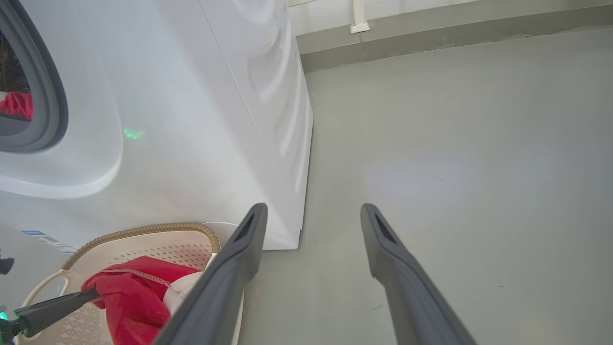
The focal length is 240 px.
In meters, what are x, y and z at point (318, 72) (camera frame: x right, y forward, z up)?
(0.054, 0.951, 0.482)

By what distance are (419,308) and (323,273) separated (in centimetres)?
38.4

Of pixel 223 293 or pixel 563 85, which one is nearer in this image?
pixel 223 293

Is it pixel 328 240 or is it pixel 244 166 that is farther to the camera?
pixel 328 240

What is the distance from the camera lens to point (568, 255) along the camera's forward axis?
352 millimetres

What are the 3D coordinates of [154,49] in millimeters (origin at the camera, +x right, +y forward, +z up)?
(-114, 175, 108)

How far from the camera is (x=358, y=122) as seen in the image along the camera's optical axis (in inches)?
26.99

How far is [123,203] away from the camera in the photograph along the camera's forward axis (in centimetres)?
34.8

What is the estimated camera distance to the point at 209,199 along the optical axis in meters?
0.33

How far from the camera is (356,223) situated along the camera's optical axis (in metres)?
0.48

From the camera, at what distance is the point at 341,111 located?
74.2cm

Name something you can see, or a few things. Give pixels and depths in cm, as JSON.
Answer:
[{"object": "washing machine", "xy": [191, 119], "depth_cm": 22.3}]

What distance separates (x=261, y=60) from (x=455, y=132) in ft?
1.65

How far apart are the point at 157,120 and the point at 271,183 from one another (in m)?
0.15

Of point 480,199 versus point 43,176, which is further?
point 480,199

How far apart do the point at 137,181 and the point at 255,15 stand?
27.0 centimetres

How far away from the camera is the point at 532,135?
51.7 cm

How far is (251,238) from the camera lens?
8.7cm
